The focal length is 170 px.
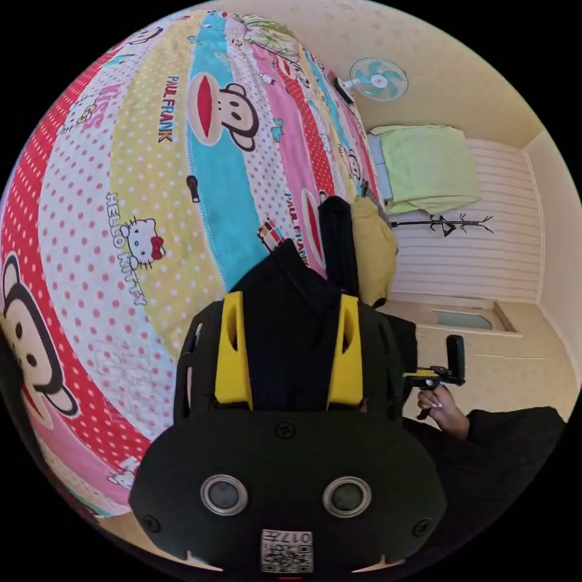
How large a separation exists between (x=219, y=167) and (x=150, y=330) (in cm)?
24.5

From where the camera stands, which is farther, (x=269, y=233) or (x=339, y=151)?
(x=339, y=151)

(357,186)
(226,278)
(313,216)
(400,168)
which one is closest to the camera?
(226,278)

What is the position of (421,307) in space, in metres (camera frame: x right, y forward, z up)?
(1.801, 2.011, -0.153)

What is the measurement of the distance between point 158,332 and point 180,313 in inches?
1.42

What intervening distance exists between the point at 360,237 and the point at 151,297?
1.374ft

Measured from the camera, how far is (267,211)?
28.7 centimetres

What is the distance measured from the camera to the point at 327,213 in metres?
0.39

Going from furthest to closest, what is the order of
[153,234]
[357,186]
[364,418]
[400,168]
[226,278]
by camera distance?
[400,168] > [357,186] > [226,278] > [153,234] > [364,418]

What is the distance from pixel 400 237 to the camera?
6.338ft

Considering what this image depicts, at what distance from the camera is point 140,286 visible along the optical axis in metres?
0.14

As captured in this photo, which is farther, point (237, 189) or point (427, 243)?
point (427, 243)

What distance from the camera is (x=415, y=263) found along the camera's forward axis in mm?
1965

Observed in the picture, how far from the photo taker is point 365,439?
4.2 centimetres

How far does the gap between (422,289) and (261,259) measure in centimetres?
260.0

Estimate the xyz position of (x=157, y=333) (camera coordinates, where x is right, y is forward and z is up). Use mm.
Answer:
(-156, 155, -42)

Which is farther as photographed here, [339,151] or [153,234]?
[339,151]

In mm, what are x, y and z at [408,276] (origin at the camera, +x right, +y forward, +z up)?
(1635, 2114, 286)

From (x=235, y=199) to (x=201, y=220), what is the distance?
0.239 ft

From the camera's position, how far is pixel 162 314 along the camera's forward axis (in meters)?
0.16

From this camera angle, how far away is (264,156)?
0.868ft

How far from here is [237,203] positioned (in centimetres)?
23.6

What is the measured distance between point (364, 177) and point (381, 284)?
2.004 feet
